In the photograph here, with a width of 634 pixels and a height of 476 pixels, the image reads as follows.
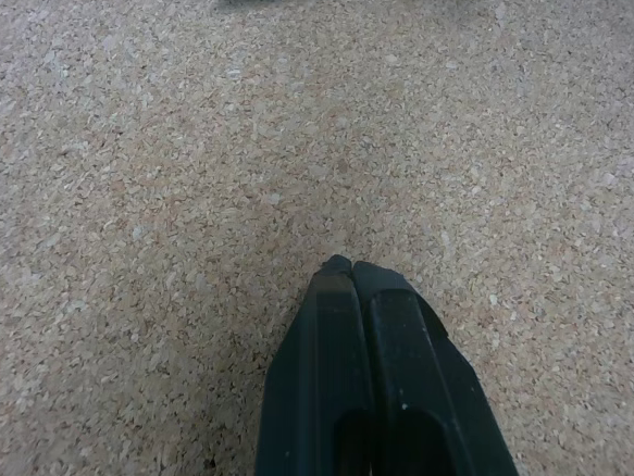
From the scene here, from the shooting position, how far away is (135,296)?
0.105 m

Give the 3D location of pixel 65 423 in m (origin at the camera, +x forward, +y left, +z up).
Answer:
(0.093, 0.055, -0.040)

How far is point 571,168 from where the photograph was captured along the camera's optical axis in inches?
5.00

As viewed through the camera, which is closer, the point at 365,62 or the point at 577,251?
the point at 577,251

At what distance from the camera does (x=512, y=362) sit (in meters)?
0.104

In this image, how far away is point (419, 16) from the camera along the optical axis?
5.78 inches

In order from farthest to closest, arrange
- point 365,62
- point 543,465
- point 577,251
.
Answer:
1. point 365,62
2. point 577,251
3. point 543,465

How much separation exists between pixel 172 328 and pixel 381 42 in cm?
10.9

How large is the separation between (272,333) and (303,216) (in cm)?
3.2

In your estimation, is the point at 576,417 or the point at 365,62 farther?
the point at 365,62

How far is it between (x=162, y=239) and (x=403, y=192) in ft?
0.215

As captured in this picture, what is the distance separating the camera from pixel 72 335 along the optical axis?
0.329 feet

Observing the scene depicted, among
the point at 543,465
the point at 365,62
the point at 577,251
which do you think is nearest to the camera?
the point at 543,465

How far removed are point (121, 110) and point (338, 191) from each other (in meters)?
0.067

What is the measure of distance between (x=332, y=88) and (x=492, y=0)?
7.2 centimetres

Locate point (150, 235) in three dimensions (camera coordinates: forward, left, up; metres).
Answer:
(0.111, 0.043, 0.001)

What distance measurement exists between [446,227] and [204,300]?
66 mm

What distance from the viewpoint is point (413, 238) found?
0.115 m

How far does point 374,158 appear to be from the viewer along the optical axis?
0.124 m

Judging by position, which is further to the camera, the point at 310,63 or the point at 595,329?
the point at 310,63

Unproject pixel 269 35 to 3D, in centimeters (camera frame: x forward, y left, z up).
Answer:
(13.9, 1.5, 6.6)

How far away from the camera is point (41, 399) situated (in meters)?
0.095

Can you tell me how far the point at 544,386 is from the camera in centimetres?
10.2
